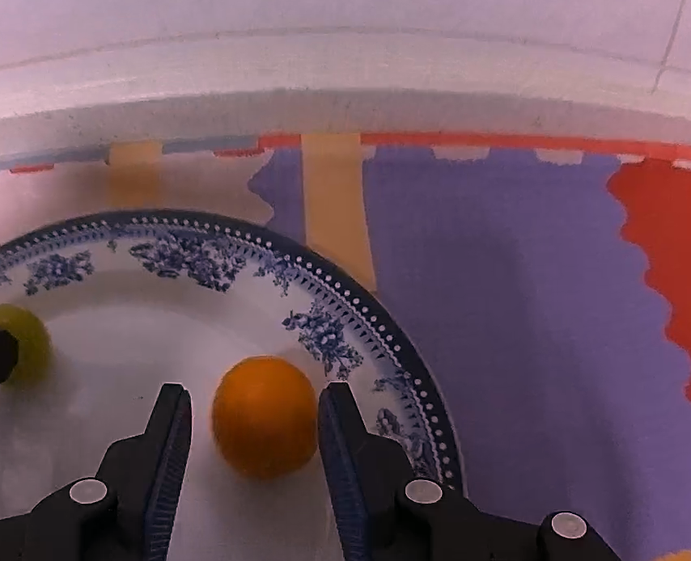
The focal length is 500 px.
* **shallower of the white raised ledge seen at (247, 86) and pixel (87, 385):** Pixel (87, 385)
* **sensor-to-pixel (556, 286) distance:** 19cm
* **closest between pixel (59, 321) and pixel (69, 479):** Pixel (69, 479)
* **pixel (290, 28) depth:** 19cm
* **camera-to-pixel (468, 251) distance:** 19cm
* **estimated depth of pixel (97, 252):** 17cm
